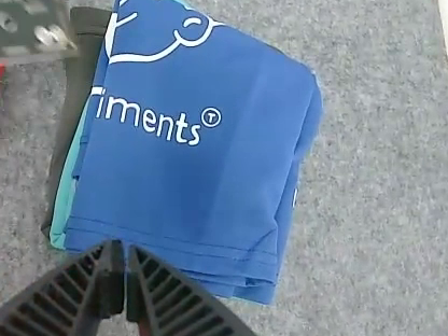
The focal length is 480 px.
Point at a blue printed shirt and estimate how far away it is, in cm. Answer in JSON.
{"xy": [194, 153], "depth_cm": 28.9}
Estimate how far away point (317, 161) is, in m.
0.398
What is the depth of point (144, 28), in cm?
28.8
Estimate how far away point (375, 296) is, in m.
0.394
